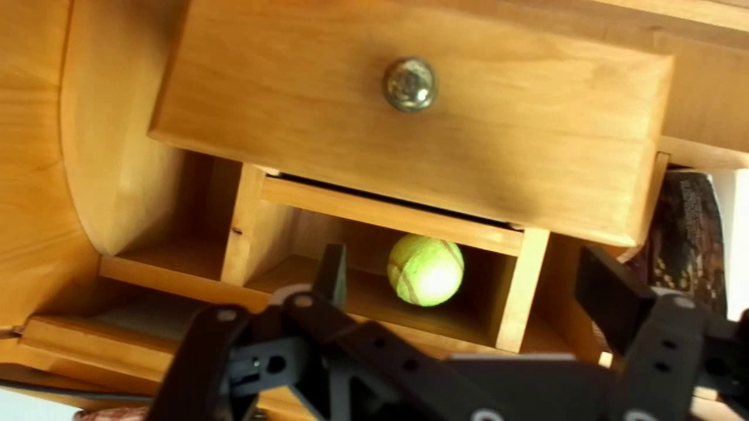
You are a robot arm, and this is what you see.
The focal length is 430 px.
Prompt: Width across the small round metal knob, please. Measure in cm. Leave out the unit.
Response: 2.1

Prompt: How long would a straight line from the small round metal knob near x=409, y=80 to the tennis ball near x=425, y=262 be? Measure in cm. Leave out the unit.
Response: 18.1

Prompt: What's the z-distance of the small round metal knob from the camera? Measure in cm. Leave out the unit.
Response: 16.8

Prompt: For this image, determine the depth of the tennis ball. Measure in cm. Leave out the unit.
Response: 32.4

